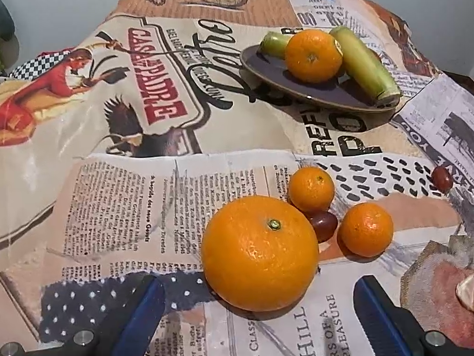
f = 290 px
<question>Which side of centre, right or left, is the only one the part of the dark purple plate at (344,94) is present in?</question>
<answer>right</answer>
<question>Relative to the printed newspaper-style cloth at (156,81), is steering to the right a move toward or away from it?</question>
<answer>away from</answer>
